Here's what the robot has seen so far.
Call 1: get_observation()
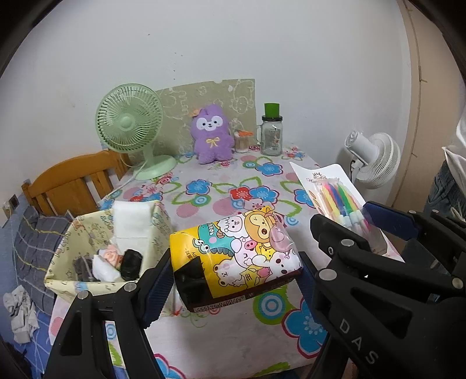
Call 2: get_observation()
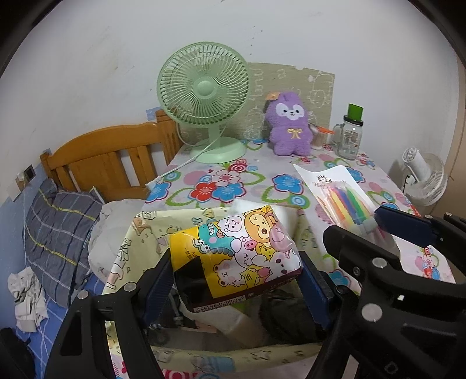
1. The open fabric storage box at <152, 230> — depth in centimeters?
approx. 20.5 centimeters
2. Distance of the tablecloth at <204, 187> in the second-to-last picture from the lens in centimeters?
approx. 47.6 centimeters
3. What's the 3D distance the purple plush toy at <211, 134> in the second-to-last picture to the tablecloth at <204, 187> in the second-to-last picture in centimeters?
approx. 20.6 centimeters
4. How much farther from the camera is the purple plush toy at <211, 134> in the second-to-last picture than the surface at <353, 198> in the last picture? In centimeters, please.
44.2 centimeters
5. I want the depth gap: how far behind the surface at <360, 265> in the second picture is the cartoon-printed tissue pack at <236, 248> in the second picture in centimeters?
approx. 4.1 centimeters
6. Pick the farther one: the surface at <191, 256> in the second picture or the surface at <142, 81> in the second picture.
the surface at <142, 81> in the second picture
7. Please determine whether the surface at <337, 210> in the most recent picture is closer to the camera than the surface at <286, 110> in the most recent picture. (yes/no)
yes
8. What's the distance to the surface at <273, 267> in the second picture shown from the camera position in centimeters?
approx. 9.8 centimeters
